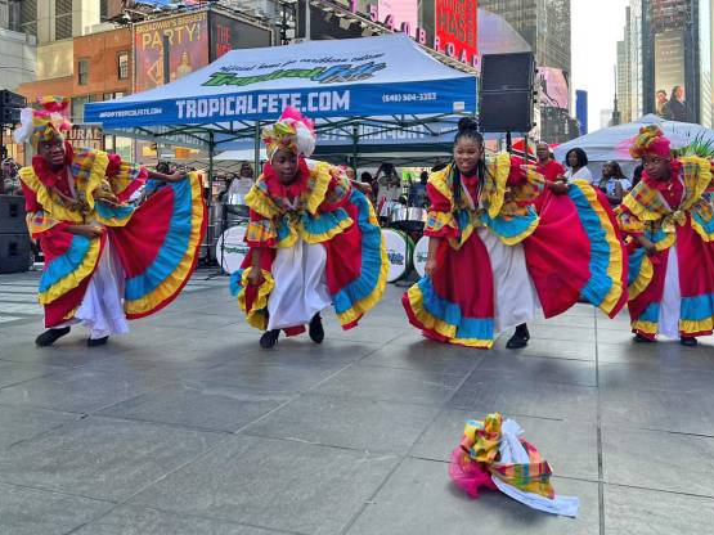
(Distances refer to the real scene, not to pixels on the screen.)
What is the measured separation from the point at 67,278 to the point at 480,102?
5.87 m

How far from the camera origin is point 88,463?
2895 mm

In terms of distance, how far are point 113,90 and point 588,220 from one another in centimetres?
3518

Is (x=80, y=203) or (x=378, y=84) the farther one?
(x=378, y=84)

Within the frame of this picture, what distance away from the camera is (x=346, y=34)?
1718 inches

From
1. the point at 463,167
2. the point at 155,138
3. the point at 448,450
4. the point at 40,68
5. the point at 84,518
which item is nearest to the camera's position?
the point at 84,518

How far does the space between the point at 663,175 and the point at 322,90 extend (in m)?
5.66

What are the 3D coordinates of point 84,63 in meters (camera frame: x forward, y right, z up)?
(38.57, -14.50, 10.86)

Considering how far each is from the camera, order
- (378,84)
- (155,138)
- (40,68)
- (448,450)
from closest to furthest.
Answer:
(448,450)
(378,84)
(155,138)
(40,68)

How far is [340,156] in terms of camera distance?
17662mm

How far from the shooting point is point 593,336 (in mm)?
6191

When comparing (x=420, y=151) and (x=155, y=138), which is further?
(x=420, y=151)

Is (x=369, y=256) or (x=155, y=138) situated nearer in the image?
(x=369, y=256)

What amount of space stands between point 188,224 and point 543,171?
3322 millimetres

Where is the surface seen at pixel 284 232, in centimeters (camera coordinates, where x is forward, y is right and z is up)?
(559, -56, 28)

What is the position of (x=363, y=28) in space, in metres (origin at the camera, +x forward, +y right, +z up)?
(45.82, 0.42, 15.28)

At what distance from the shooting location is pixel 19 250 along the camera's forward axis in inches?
499

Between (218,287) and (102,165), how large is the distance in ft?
15.5

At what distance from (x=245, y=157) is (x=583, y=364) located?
14.1 metres

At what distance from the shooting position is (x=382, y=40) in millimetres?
11633

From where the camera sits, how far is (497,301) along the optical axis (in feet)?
18.3

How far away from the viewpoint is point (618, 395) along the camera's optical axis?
13.1 ft

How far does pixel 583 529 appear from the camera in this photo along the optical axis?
2.28 m
